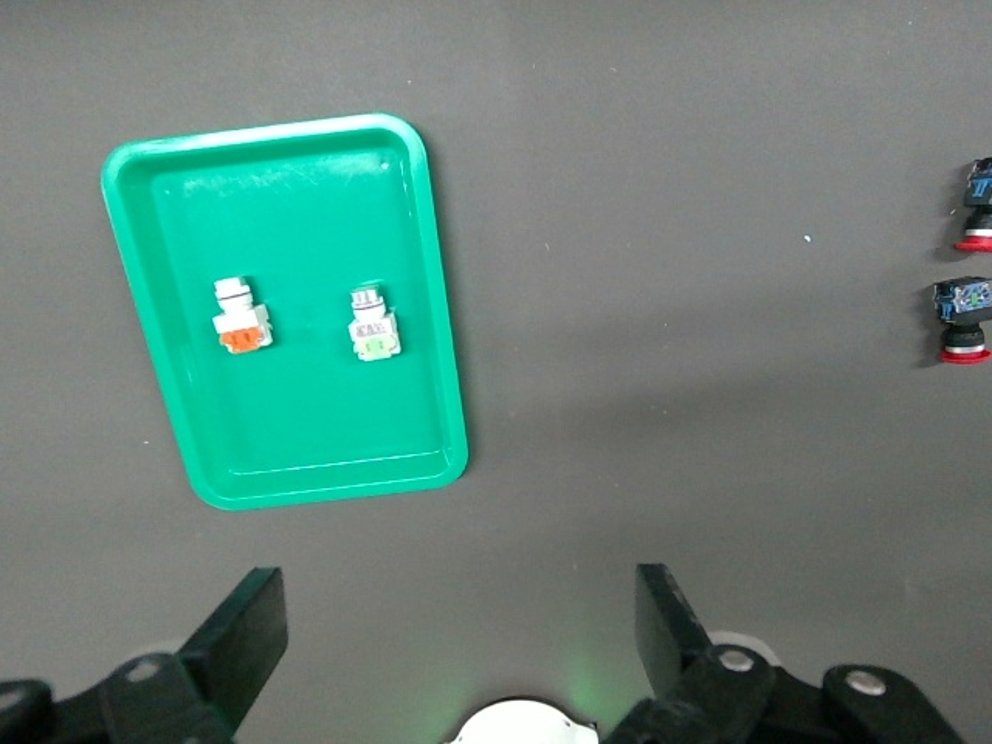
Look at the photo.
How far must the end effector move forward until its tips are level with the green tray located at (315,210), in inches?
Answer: 14.6 in.
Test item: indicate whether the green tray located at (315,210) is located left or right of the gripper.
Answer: Left.
